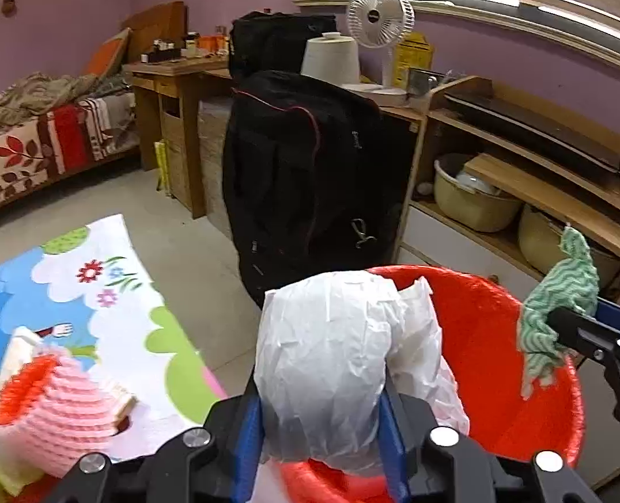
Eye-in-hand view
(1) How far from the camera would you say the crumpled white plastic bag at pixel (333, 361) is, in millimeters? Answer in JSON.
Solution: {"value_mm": 97}
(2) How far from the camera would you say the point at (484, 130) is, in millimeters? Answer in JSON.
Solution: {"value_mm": 568}
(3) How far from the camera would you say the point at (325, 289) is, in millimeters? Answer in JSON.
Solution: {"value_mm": 113}
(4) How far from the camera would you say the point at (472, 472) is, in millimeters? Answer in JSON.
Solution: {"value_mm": 57}
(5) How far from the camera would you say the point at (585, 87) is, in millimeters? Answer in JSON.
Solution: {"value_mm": 573}
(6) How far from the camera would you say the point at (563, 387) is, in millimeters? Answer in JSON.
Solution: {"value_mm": 226}
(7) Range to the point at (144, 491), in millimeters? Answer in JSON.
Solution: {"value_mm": 58}
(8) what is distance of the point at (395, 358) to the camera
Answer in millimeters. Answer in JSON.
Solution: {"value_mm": 115}
